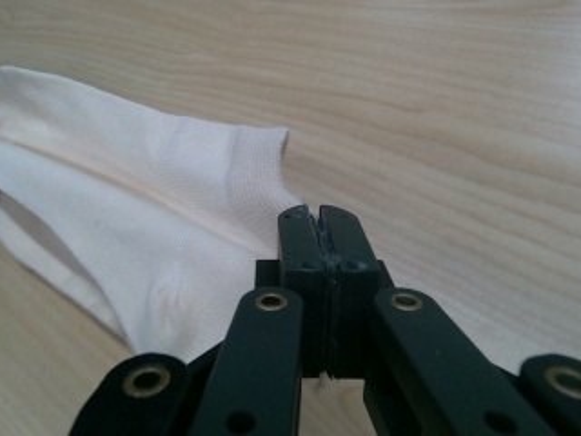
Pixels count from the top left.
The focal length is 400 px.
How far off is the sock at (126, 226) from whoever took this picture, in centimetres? 16.0cm.
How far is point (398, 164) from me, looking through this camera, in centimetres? 17.6cm.
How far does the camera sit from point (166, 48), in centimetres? 26.9cm.
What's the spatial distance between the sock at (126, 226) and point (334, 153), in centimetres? 9.8cm.
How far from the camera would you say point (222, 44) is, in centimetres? 25.5cm.
